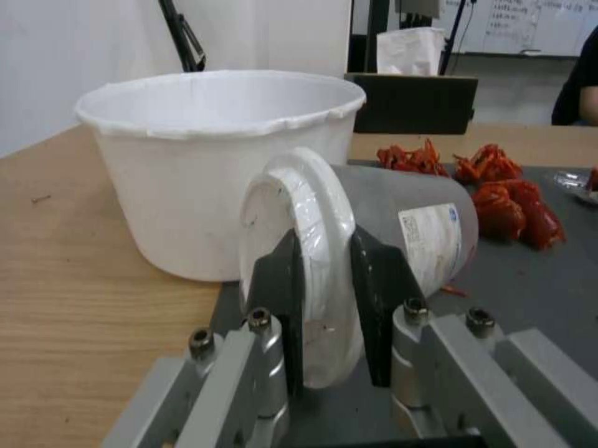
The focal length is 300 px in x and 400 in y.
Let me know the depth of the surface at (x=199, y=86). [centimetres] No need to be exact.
The depth is 32 cm.

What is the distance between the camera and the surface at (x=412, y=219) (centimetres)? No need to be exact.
Maybe 16 cm.

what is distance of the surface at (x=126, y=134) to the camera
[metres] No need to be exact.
0.17 m.

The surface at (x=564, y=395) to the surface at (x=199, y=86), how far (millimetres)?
The distance is about 336 mm.

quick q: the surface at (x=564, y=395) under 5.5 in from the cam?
Yes.

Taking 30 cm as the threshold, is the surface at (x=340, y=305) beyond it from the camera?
No.

